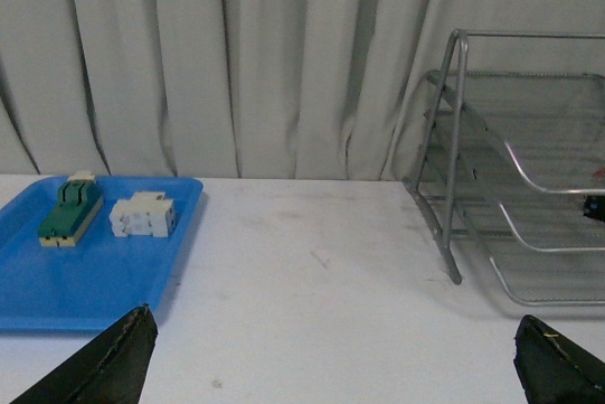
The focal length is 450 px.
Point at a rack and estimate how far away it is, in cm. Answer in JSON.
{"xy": [455, 156], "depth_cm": 52.5}
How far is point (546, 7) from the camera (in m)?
0.598
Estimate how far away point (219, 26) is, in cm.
60.7
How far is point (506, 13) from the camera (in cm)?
59.9
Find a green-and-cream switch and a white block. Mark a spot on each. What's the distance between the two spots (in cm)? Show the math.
Green-and-cream switch: at (71, 212), depth ≈ 60.2 cm
White block: at (141, 216), depth ≈ 58.2 cm
Offset in the image plane ≈ 10.3 cm
Depth offset = 60.2 - 58.2 = 2.0 cm
Straight-line distance = √(offset in the image plane² + depth offset²) = √(10.3² + 2.0²) = 10.5 cm
